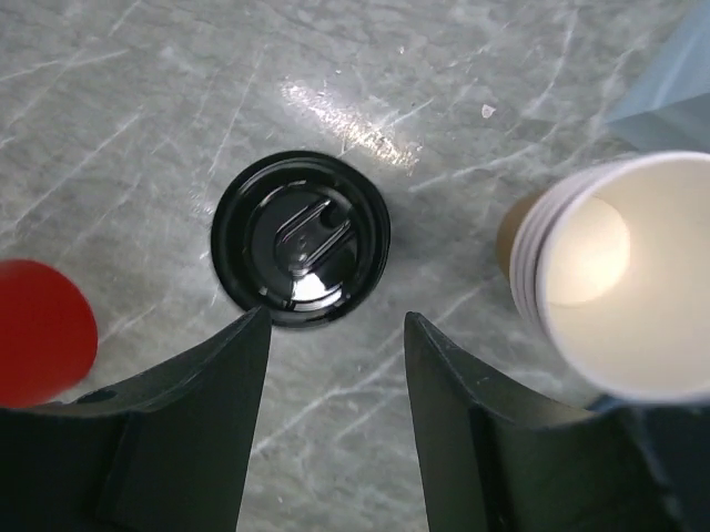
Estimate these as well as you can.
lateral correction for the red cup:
Left 193 millimeters.
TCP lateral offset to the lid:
Left 22 millimeters.
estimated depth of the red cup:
279 millimeters.
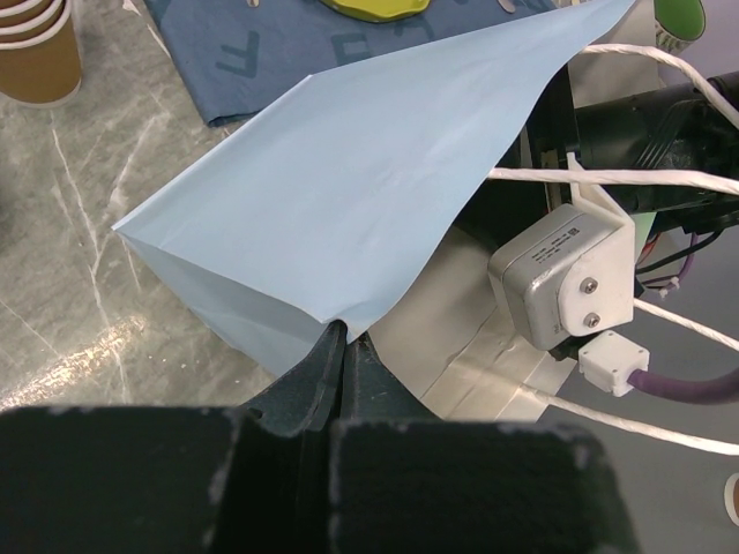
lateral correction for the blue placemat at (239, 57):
Left 121 millimeters.
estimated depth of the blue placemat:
426 millimeters.
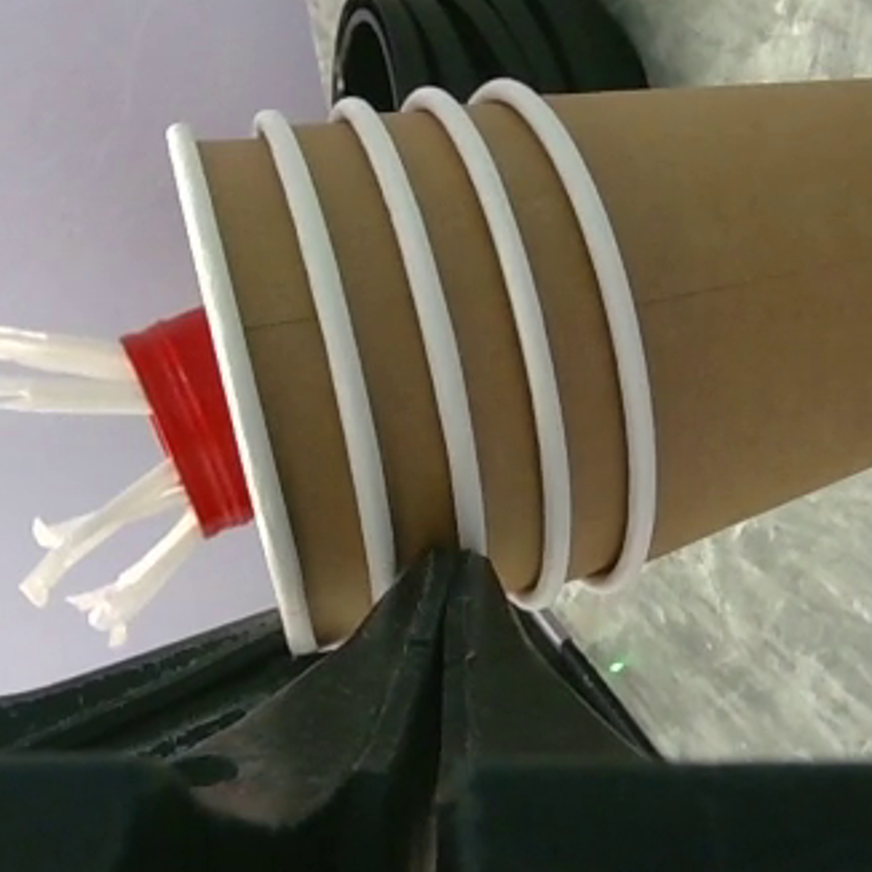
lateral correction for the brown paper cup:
Right 62 millimeters.
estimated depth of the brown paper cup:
159 millimeters.
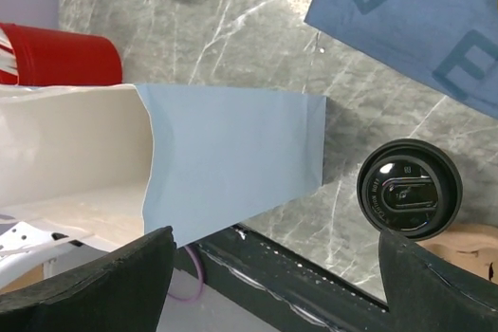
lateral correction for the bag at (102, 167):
Left 198 millimeters.
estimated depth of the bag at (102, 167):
404 millimeters.
